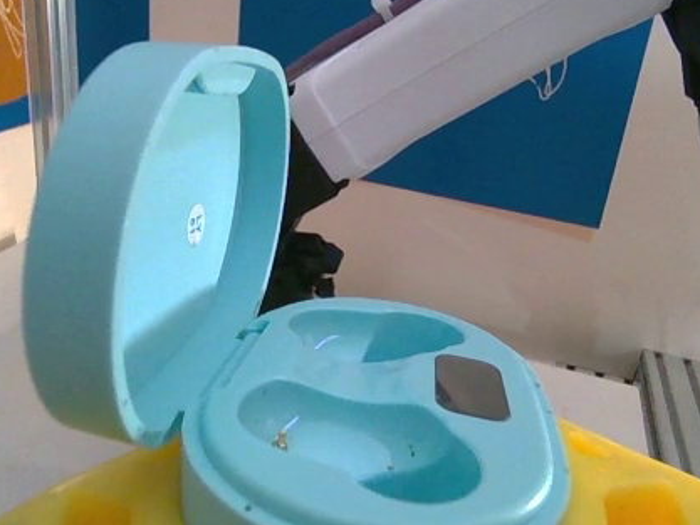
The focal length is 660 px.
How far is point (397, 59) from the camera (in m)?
0.30
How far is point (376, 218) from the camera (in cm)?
75.1
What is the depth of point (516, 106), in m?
0.67
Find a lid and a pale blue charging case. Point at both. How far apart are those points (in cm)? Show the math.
Lid: pixel (160, 326), depth ≈ 9.6 cm
Pale blue charging case: pixel (376, 472), depth ≈ 7.6 cm
Gap in the image plane ≈ 3.4 cm
Depth gap = 9.6 - 7.6 = 2.0 cm
Total distance = sqrt(gap in the image plane^2 + depth gap^2) = sqrt(3.4^2 + 2.0^2) = 3.9 cm
